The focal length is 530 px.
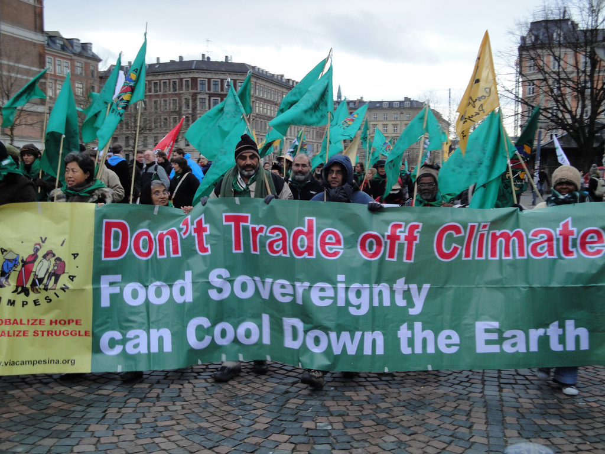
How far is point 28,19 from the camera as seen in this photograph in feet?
149

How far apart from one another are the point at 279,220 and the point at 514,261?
199cm

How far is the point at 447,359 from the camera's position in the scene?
4301mm

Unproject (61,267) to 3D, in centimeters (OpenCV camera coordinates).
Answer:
(-199, 33, 436)

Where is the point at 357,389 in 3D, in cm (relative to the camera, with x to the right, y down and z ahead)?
(47, 138, 450)

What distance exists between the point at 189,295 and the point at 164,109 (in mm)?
77298

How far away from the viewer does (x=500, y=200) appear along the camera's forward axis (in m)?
6.55

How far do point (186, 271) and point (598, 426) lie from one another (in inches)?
132

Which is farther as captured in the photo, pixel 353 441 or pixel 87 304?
pixel 87 304

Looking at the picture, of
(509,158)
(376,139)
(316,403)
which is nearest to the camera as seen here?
(316,403)

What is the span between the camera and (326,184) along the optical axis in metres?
5.22

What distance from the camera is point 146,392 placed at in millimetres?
4371

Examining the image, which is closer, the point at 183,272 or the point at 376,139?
the point at 183,272

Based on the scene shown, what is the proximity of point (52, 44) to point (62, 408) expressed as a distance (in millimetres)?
76008

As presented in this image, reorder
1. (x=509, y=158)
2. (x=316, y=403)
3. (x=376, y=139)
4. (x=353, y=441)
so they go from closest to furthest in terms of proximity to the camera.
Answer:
(x=353, y=441), (x=316, y=403), (x=509, y=158), (x=376, y=139)

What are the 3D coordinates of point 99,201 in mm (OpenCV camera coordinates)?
(-1956, -242, 5105)

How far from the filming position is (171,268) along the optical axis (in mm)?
4473

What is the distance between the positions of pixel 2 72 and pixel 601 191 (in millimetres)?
31851

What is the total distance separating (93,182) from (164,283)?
52.6 inches

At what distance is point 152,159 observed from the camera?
9438mm

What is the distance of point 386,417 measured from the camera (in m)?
3.94

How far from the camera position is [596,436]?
11.9 ft

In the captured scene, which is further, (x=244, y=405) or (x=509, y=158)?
(x=509, y=158)
